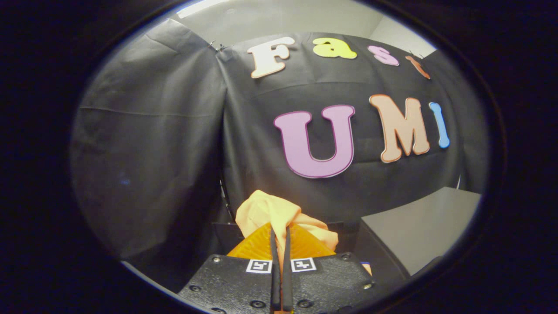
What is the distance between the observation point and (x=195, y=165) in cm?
39.5

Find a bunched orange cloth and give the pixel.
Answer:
(279, 214)

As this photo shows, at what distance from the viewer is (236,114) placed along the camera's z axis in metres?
0.545

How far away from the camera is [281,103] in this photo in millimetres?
526

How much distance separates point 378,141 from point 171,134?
0.709 meters

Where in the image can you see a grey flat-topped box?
(419, 226)

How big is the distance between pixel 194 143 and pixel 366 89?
0.698 metres

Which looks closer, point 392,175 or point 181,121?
point 181,121

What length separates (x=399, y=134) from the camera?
16.74 inches

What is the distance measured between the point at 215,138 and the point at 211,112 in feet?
0.395

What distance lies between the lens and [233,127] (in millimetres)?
546

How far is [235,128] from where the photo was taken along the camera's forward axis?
54.9 centimetres

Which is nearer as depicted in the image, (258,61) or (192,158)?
(192,158)

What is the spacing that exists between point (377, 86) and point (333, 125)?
323 millimetres

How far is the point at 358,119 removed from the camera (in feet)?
1.540

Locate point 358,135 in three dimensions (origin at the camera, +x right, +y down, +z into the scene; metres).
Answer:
(0.288, -0.118, 0.477)

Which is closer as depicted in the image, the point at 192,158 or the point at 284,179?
the point at 192,158

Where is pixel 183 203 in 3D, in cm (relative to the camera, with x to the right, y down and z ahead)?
(-29.3, 13.6, 33.2)

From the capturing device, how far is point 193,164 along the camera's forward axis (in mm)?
389
